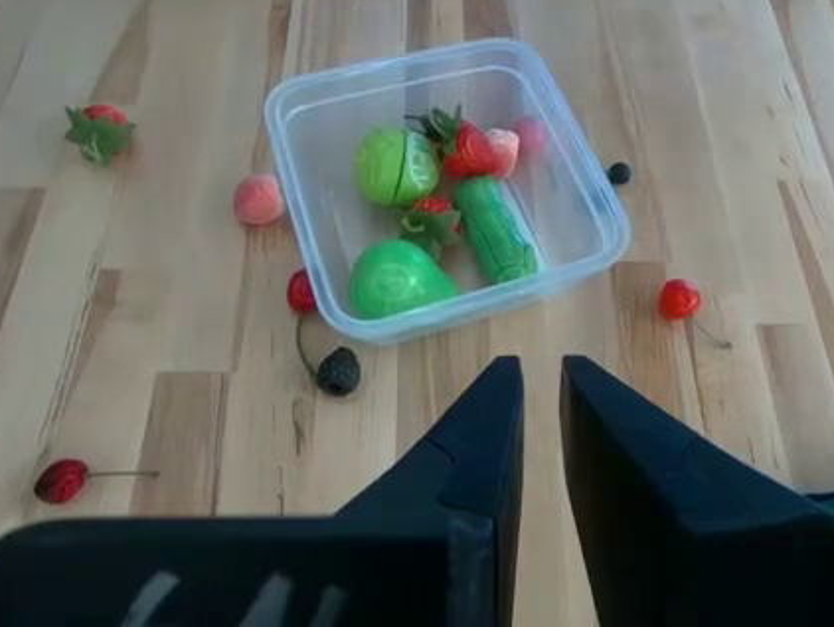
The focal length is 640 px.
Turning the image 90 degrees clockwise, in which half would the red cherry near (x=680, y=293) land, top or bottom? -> bottom
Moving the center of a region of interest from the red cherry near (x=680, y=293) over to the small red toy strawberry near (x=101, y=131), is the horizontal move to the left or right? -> left
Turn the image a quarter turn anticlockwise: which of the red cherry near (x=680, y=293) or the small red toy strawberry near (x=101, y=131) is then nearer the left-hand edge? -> the small red toy strawberry
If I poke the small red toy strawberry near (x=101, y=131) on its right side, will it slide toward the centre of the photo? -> no
